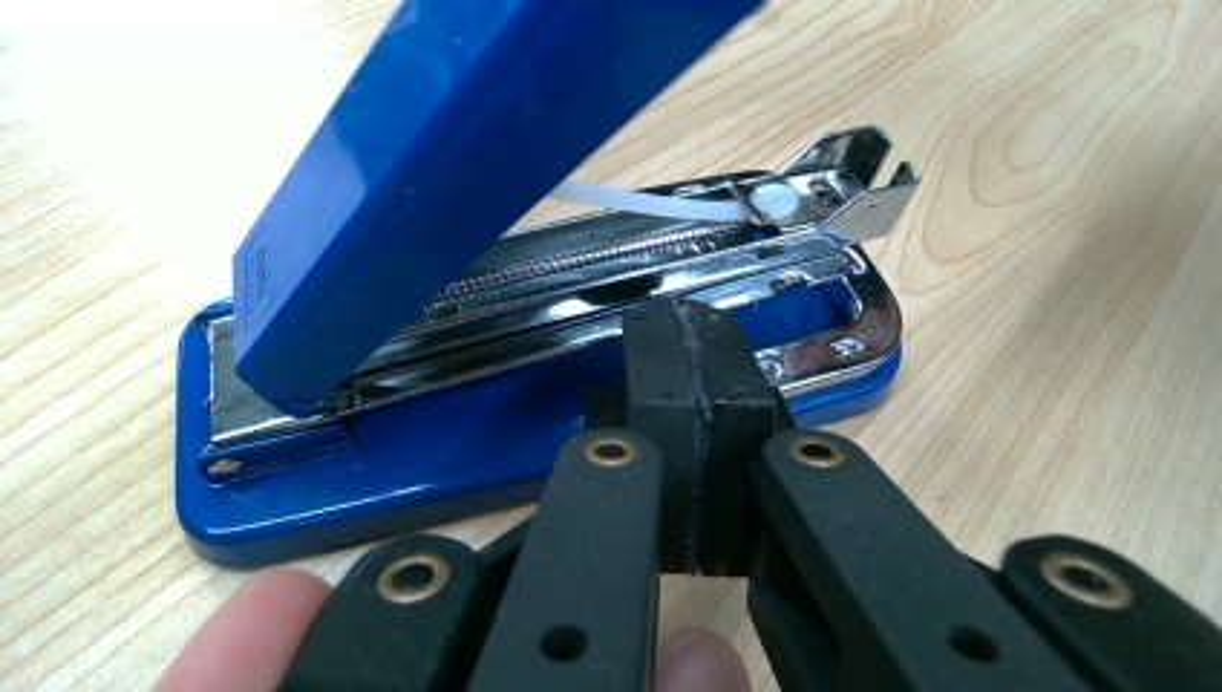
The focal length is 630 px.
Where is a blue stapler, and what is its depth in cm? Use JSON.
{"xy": [402, 356], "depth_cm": 9.8}
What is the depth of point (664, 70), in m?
0.064
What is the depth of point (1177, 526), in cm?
12.0
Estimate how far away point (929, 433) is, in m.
0.126
